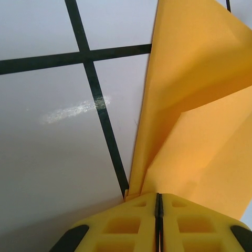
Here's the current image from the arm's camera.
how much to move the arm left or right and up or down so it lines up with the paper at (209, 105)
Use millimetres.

24 millimetres right / 38 millimetres up

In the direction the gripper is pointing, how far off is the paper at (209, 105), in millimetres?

25 millimetres

